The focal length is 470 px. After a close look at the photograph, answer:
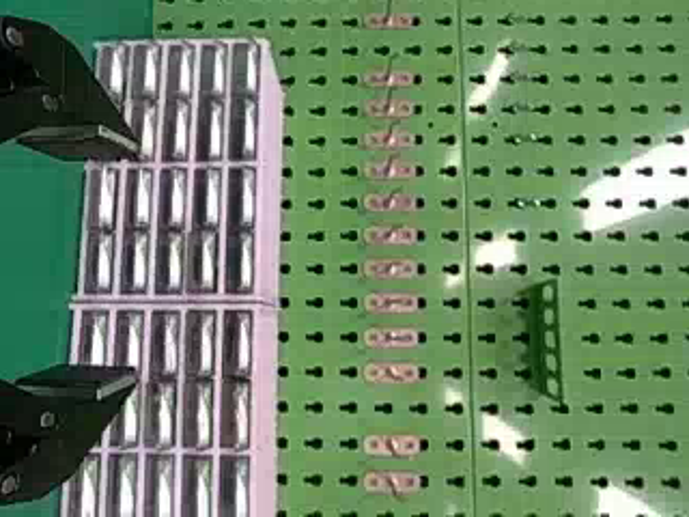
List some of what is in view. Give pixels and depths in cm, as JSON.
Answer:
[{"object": "bracket", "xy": [547, 343], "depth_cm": 66.1}]

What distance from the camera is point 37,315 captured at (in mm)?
475

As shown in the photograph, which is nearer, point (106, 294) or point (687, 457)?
point (106, 294)

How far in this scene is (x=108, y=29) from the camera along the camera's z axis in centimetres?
61.6

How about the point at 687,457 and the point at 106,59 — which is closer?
the point at 106,59

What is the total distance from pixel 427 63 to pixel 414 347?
440 millimetres

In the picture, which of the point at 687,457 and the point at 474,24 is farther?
the point at 474,24

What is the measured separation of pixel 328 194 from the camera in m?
0.70

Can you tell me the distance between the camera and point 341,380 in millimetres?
666

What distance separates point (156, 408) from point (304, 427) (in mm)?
223

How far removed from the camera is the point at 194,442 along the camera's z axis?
0.51m

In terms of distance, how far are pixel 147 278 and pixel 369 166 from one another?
1.173 feet

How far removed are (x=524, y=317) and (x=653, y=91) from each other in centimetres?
40.9

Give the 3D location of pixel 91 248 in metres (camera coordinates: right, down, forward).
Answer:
(-0.298, -0.011, 0.540)

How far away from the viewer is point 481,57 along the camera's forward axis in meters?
0.73

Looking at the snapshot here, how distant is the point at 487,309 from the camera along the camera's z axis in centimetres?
67.6

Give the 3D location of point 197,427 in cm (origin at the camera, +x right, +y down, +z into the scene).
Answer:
(-16.4, 18.8, 51.1)

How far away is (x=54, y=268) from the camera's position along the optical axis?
50.4cm
